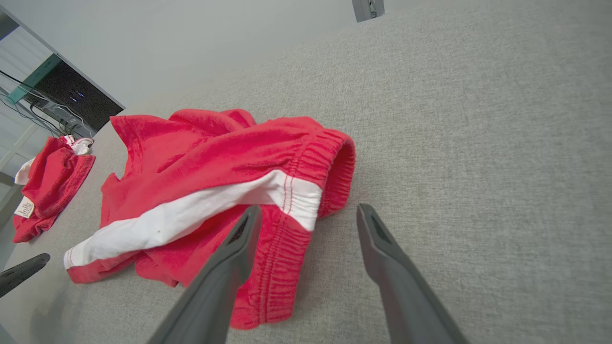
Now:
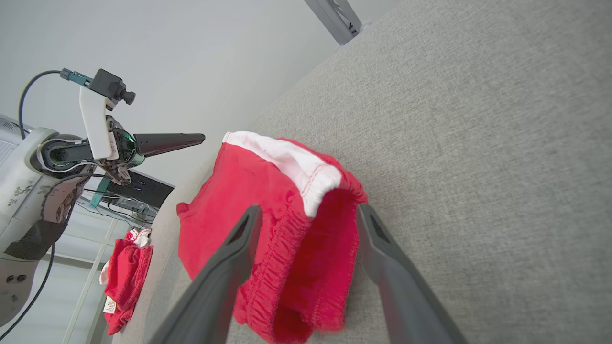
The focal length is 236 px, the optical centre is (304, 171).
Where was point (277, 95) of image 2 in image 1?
[274, 48]
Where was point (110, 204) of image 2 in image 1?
[33, 106]
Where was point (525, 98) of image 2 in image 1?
[545, 100]
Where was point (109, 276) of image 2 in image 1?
[31, 176]
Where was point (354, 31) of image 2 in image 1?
[373, 11]
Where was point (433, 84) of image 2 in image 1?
[466, 70]
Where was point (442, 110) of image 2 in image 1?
[472, 91]
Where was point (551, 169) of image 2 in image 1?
[557, 154]
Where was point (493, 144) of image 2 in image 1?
[514, 127]
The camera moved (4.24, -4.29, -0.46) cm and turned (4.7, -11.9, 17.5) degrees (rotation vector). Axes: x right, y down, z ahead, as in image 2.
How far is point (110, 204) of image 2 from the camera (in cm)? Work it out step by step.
In image 1: (33, 106)
Lens distortion: too large to triangulate
Estimated depth ≈ 134.9 cm
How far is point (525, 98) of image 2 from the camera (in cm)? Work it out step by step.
In image 1: (545, 100)
Lens distortion: too large to triangulate
Estimated depth ≈ 11.7 cm
